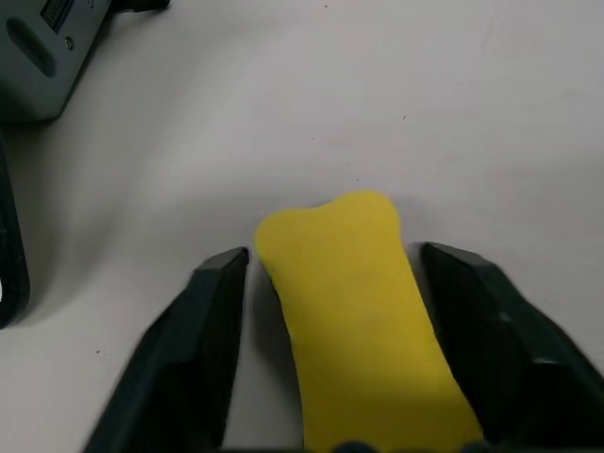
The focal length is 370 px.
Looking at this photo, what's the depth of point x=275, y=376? about 9.5cm
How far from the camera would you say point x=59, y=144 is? about 14.3cm
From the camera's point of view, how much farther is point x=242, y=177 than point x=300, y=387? about 4.5cm
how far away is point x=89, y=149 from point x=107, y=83 about 3.6cm
